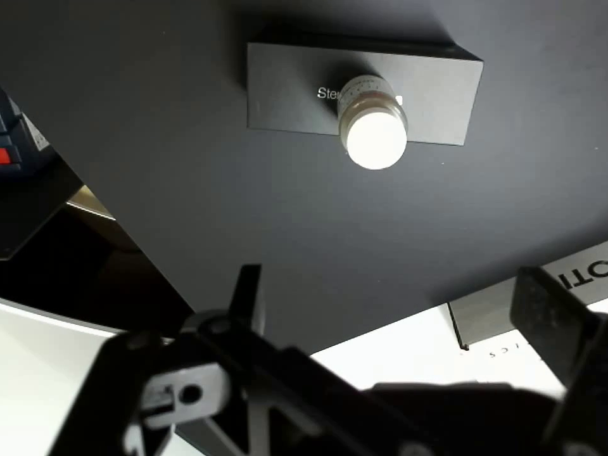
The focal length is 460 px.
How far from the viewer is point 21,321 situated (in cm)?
103.6

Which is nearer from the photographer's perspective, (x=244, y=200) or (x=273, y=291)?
(x=244, y=200)

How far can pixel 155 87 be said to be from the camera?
0.515 meters

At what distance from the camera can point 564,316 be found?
12.8cm

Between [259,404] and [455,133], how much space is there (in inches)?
14.89

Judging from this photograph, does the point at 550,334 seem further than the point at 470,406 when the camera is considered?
Yes

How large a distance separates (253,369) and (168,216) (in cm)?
53.5

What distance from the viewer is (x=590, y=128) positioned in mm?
514

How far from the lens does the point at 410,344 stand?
2.265ft

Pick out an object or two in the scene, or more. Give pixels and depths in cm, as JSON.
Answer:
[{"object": "bottle", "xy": [375, 127], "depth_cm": 31.2}]

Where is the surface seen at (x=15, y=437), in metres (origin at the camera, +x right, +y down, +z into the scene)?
(-0.577, 0.420, 0.930)

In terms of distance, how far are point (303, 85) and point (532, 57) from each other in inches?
9.96

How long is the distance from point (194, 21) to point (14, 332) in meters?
0.868

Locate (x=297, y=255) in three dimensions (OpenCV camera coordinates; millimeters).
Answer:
(-8, 37, 620)

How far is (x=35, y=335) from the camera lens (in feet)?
3.427

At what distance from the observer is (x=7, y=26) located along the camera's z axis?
0.492m

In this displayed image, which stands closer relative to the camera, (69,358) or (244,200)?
(244,200)

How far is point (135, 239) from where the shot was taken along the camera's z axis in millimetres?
617
